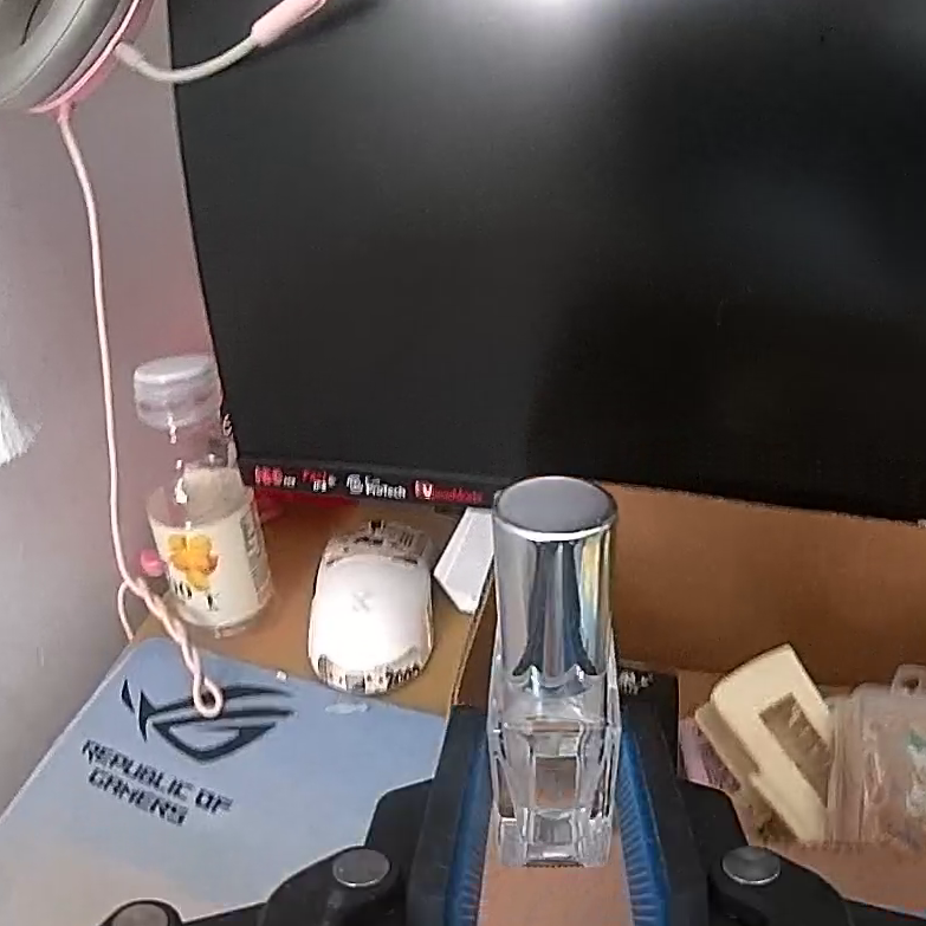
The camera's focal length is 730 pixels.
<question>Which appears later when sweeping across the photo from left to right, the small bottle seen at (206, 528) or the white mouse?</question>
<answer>the white mouse</answer>
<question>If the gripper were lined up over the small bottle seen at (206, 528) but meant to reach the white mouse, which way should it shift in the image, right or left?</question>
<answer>right</answer>
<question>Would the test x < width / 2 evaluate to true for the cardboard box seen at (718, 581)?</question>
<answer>no</answer>
